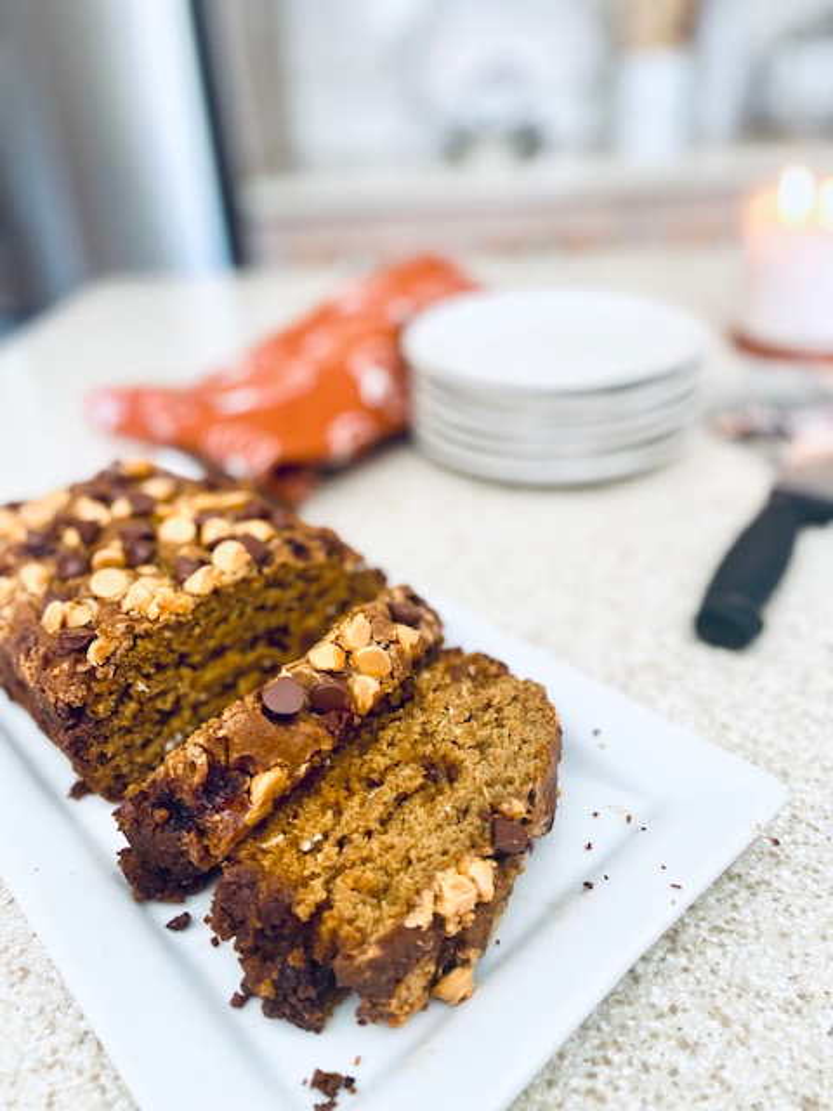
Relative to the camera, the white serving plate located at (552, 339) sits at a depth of 0.699 metres.
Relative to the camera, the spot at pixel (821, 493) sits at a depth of 0.603 metres.
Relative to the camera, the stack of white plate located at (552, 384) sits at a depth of 0.623 metres.
